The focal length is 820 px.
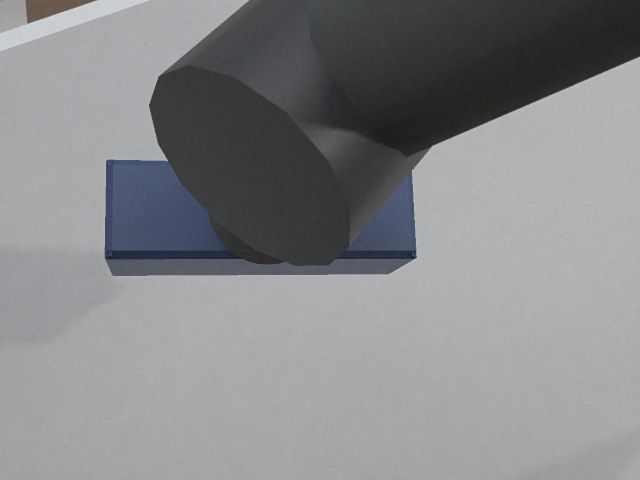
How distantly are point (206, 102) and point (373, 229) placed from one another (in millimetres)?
169

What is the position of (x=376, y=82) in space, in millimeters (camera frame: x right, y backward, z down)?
(12, -175, -34)

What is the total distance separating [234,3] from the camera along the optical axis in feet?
1.436

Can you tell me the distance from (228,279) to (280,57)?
394 millimetres

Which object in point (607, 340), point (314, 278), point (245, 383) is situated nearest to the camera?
point (314, 278)

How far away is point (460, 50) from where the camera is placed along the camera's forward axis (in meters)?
0.160

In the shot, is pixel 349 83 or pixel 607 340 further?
pixel 607 340

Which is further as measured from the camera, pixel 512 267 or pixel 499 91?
pixel 512 267

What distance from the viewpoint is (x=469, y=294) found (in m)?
0.653

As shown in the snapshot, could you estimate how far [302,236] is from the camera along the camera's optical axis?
20.4 centimetres

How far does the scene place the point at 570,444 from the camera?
86.1cm

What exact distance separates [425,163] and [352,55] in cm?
38.0

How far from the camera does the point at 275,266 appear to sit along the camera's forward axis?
1.181 ft

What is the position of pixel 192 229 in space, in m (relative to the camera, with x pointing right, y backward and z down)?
(-0.052, -0.334, -0.004)

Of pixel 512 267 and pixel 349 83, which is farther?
pixel 512 267

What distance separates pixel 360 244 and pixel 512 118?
0.805 feet

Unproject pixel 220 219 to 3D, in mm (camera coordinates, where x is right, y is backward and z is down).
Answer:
(-27, -224, -6)

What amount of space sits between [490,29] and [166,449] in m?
0.573

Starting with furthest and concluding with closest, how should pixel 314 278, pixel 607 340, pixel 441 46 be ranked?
1. pixel 607 340
2. pixel 314 278
3. pixel 441 46

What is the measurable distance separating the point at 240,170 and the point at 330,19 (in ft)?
0.141

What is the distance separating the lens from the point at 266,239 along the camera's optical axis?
0.216 meters

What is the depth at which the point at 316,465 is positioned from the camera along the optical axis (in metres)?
0.744

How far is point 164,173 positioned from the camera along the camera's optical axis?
33.6 cm
